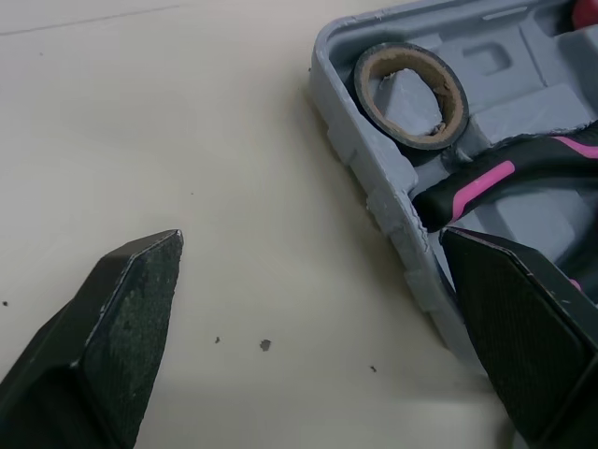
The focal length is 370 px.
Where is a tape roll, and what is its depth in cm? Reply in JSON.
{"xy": [409, 95], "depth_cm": 11.6}
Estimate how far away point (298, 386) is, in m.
0.093
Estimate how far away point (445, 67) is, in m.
0.117
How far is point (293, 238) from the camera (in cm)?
10.5
